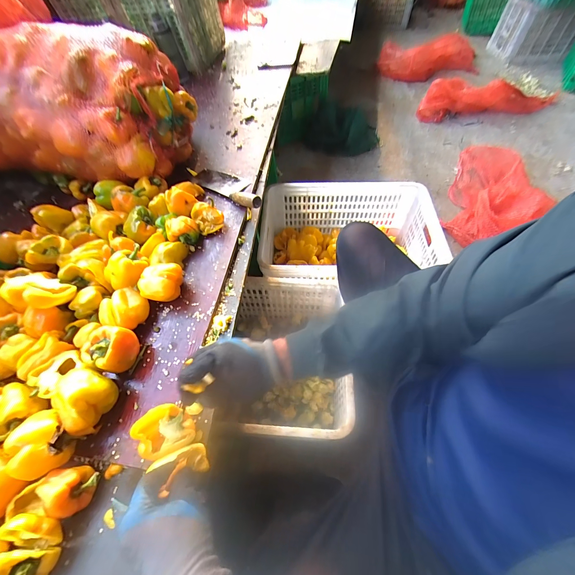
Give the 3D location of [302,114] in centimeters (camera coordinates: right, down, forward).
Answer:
(6.5, -74.8, 116.0)

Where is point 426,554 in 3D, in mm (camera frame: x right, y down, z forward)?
(169, 325, 327)

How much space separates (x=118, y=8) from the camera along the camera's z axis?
931 mm

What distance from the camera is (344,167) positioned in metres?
1.34

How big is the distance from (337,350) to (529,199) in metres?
0.94

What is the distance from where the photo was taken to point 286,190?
88.2 cm

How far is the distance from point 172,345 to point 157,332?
4.6cm

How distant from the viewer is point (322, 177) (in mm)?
1353

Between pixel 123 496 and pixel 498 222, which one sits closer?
pixel 123 496

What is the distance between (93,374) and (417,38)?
2.13 metres

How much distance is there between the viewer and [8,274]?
1.832 feet

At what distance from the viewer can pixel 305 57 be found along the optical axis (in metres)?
1.01

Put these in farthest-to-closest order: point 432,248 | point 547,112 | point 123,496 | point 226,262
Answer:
1. point 547,112
2. point 432,248
3. point 226,262
4. point 123,496

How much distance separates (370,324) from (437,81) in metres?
1.36

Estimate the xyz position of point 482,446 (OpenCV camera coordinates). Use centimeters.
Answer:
(19.4, 15.8, 26.7)

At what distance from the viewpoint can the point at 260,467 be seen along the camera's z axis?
0.66 metres

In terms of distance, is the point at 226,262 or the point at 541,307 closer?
the point at 541,307

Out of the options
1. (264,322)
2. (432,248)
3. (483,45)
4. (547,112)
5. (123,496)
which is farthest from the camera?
(483,45)

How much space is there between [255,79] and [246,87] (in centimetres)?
4.4

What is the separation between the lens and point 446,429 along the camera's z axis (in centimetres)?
32.3

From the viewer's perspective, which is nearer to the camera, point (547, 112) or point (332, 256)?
point (332, 256)

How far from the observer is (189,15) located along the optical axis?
36.12 inches

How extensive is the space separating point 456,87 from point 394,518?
5.137ft
